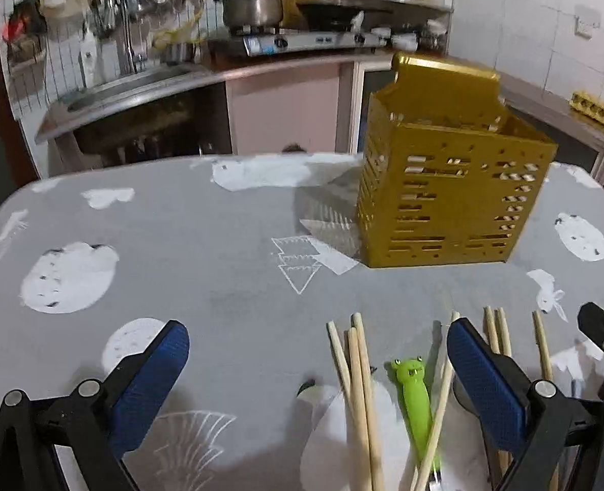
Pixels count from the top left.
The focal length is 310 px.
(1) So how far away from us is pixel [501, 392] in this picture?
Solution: 6.4 centimetres.
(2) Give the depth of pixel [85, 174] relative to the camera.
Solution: 37.1 centimetres.
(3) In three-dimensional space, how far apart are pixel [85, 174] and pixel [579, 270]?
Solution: 65.1 centimetres.
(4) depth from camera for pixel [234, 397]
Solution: 18.0 centimetres.
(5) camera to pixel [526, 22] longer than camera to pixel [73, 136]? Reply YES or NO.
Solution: YES.
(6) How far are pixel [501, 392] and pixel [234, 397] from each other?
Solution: 16.0 centimetres.
